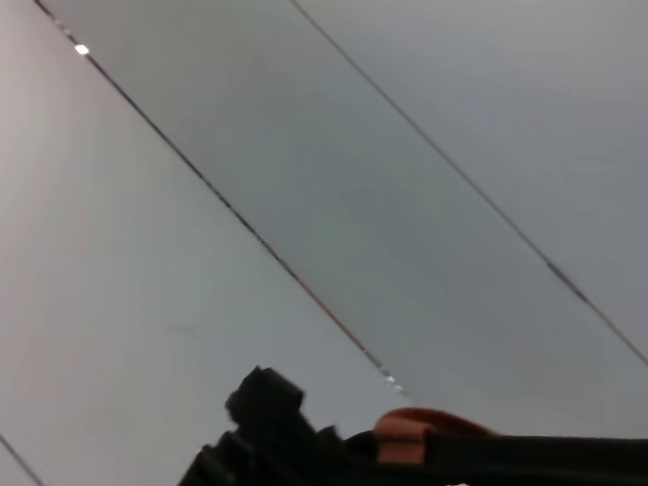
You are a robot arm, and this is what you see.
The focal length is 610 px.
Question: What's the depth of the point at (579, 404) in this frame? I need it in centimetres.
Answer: 58.8 centimetres

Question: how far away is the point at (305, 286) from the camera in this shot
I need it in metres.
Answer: 0.851 metres

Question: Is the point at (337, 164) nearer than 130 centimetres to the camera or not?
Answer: yes

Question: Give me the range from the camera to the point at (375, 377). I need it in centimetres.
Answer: 84.6 centimetres

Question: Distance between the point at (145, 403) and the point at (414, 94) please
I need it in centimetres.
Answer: 50.9 centimetres

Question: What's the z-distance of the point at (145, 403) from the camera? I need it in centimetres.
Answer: 76.2 centimetres

